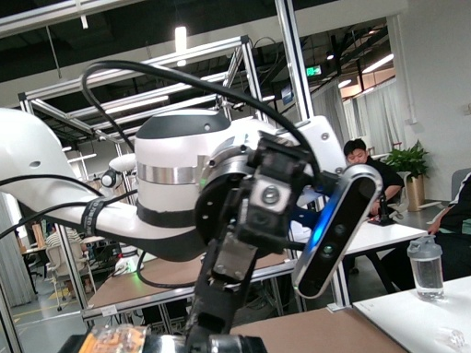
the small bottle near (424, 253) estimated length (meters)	0.204
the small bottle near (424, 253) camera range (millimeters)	1122
